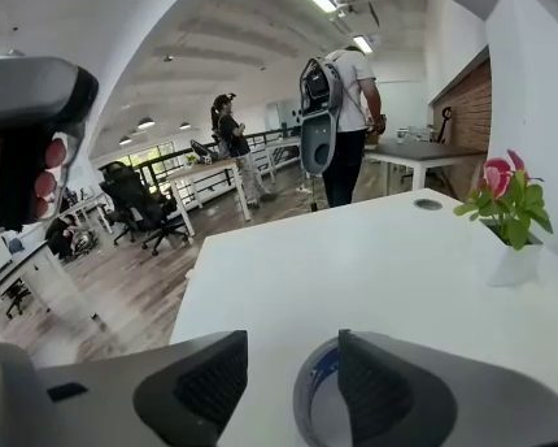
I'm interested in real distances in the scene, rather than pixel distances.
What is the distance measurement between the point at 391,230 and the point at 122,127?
23.274 feet

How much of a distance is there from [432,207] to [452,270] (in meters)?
0.220

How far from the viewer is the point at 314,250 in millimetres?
318

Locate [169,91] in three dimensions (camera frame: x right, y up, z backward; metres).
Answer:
(-2.994, 3.599, -4.489)

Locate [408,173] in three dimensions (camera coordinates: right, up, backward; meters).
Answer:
(2.251, 0.913, -3.015)

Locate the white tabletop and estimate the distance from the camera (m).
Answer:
(312,272), 0.270 m

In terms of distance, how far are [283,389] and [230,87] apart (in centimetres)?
618.0

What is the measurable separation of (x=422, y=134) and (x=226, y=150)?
2.927 m

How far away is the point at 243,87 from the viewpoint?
4807mm

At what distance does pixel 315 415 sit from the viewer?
105 mm

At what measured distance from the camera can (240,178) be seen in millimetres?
2500

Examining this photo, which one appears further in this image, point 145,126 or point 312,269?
point 145,126

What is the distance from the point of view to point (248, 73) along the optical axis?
4.604 meters

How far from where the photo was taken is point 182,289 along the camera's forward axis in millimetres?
1451

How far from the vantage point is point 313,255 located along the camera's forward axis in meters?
0.307

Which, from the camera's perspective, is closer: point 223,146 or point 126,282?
point 126,282

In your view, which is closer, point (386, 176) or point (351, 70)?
point (351, 70)

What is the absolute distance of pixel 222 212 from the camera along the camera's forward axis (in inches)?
115.48
